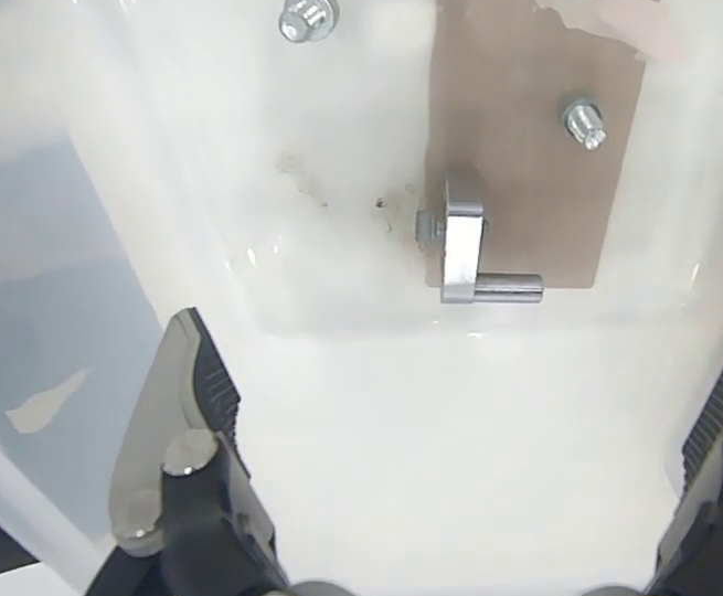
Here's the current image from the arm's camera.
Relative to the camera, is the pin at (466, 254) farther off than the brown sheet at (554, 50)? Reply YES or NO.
YES

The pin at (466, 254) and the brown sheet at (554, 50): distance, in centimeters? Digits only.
6.2

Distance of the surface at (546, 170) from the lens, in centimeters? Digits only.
15.7

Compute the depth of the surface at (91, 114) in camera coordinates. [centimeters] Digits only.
15.9

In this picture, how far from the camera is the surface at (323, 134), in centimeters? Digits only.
15.7

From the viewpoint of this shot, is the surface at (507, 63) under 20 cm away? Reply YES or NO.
YES

